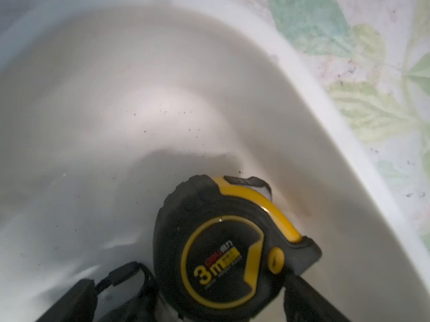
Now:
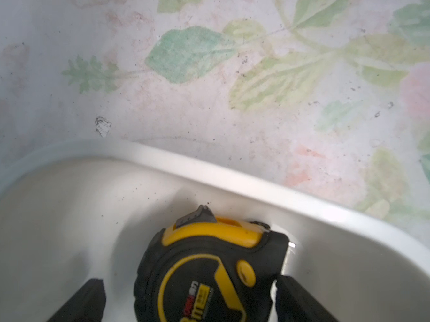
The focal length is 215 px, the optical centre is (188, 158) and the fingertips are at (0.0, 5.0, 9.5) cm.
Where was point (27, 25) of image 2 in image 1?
out of view
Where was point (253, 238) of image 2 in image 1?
[295, 235]
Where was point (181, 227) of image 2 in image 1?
[240, 186]
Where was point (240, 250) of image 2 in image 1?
[282, 239]
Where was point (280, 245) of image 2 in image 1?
[314, 255]
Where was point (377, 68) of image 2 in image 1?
out of view
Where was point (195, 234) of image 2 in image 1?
[254, 201]
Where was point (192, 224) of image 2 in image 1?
[253, 190]
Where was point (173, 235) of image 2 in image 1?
[232, 189]
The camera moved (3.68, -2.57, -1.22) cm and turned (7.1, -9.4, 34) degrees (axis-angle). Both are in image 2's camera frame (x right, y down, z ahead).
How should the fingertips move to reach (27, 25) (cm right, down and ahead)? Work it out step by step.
Match in image 1: out of view, so can't triangulate
Depth ≈ 13.2 cm
Right of the camera ≈ -9.9 cm
Down from the camera ≈ -7.7 cm
Offset = (right, down, depth) - fingertips = (-9.9, -7.7, 13.2) - (0.0, 5.0, 9.5) = (-9.9, -12.7, 3.7) cm
Would closing now pinch that exact spot? no
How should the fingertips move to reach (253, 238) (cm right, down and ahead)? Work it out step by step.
Match in image 1: (295, 235)
Lens distortion: small
Without the rotation = (295, 235) rotated by (-7.1, 9.4, -34) degrees = (385, 178)
Shift in x = 385 - 253 = 132 px
Pixels from centre = 385 - 188 = 197 px
Depth = (focal length * move right - pixels from centre * move ahead) / shift = (215 * 3.68 - 197 * (-1.22)) / 132 = (791.2 - (-240.34)) / 132 = 1031.54 / 132 = 7.8 cm
Right of the camera ≈ 2.4 cm
Down from the camera ≈ 2.7 cm
Offset = (right, down, depth) - fingertips = (2.4, 2.7, 7.8) - (0.0, 5.0, 9.5) = (2.4, -2.3, -1.7) cm
Would closing now pinch that exact spot? no
